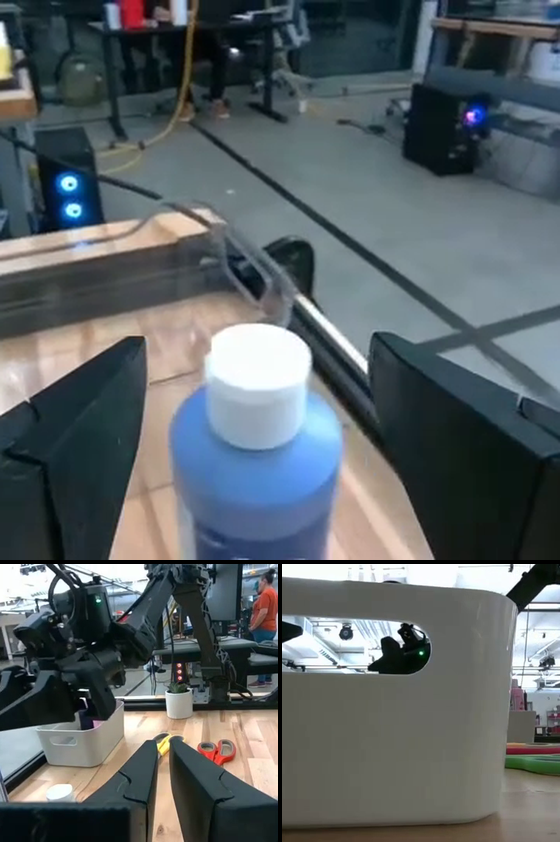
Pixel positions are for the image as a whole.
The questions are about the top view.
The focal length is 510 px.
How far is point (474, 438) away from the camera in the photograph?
0.242 feet

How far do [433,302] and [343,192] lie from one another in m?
1.149

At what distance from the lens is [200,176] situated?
3.183 meters

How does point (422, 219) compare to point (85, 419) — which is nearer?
point (85, 419)

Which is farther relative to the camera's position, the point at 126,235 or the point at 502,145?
the point at 502,145

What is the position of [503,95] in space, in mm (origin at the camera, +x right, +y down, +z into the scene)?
(1225, -1022, 2939)

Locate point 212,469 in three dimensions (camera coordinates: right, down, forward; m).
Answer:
(-0.018, 0.050, 0.133)

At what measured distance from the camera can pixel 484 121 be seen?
10.066 feet

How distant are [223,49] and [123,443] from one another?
4395mm

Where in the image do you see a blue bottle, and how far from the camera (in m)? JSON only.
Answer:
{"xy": [255, 443], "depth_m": 0.132}

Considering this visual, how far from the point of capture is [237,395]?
125mm

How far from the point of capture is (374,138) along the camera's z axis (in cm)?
384.0

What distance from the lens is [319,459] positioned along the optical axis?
13.7cm

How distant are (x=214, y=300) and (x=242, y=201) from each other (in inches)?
96.78

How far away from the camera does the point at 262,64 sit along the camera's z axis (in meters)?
4.266

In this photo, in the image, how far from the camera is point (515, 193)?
299.2 centimetres

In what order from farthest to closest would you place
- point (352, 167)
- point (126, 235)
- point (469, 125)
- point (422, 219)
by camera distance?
point (352, 167) > point (469, 125) > point (422, 219) > point (126, 235)

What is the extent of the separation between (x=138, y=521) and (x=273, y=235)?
7.399 feet
